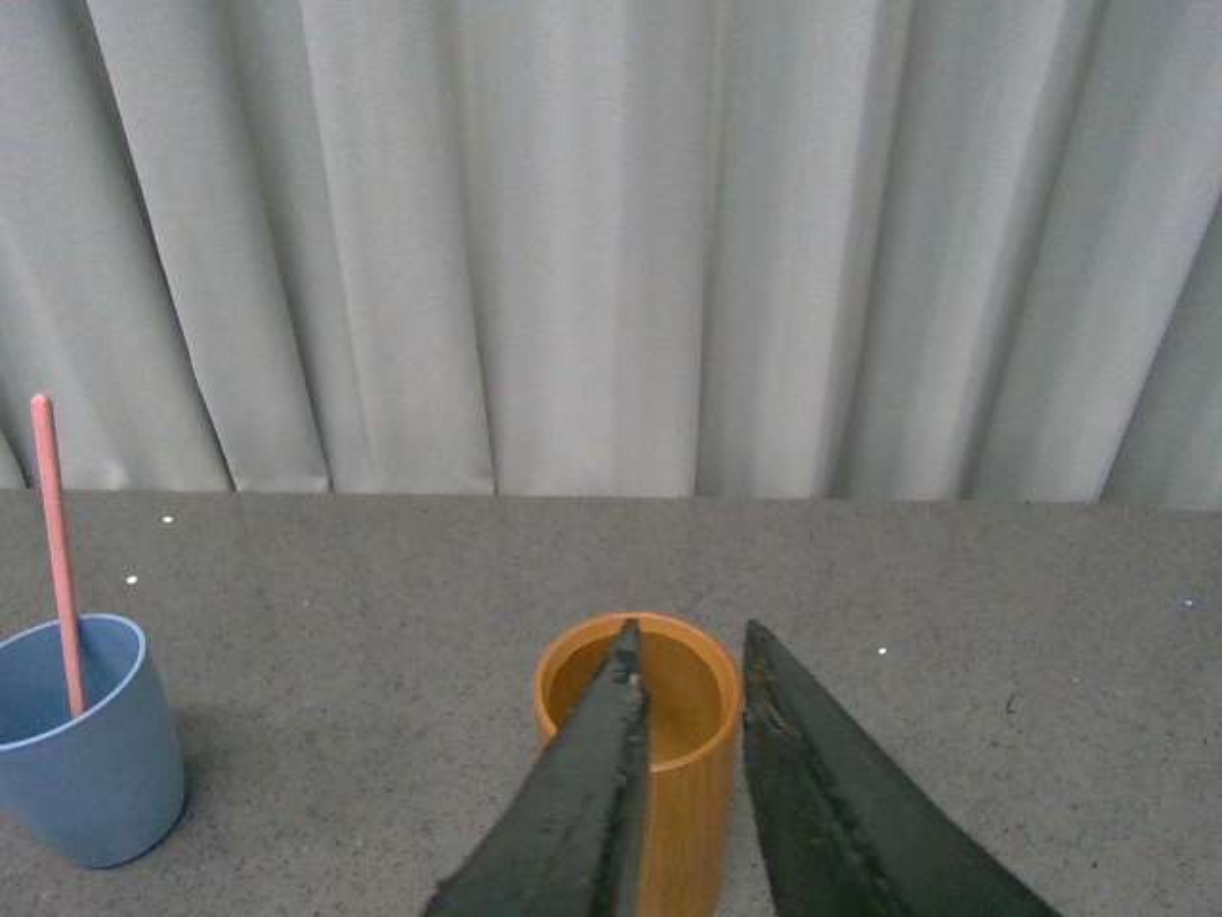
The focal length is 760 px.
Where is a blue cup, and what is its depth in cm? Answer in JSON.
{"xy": [90, 782], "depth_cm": 32.6}
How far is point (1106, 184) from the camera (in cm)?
54.0
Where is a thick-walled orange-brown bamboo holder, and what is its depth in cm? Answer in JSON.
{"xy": [680, 822], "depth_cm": 28.5}
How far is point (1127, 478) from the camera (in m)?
0.658
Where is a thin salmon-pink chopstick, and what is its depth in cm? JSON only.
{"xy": [44, 411], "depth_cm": 32.3}
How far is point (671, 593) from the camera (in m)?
0.529
